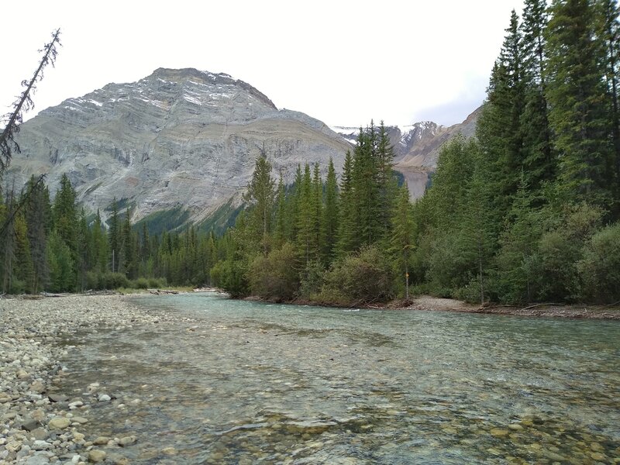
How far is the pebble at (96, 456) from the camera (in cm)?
570.3
